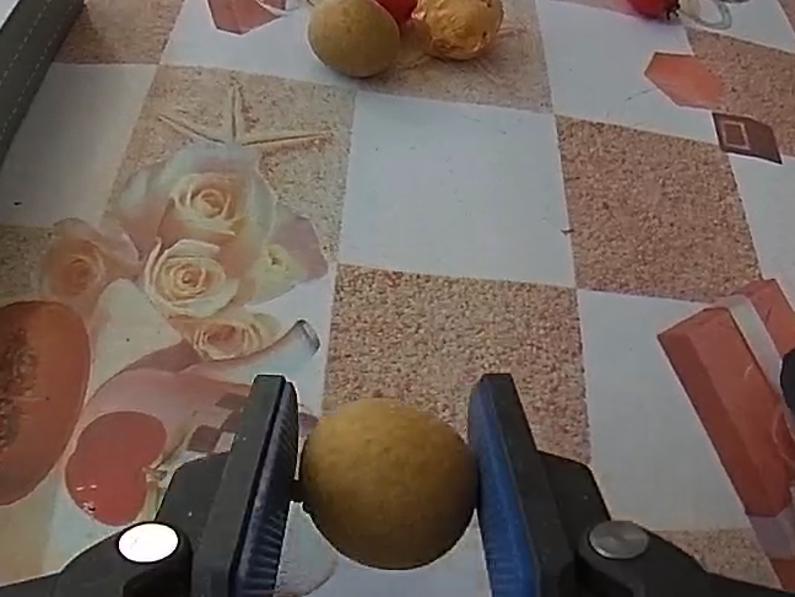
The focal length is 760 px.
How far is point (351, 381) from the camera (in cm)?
17.1
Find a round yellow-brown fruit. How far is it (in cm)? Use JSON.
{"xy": [387, 477], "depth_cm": 10.1}
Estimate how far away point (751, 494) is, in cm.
16.2
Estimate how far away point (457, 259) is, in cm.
19.6
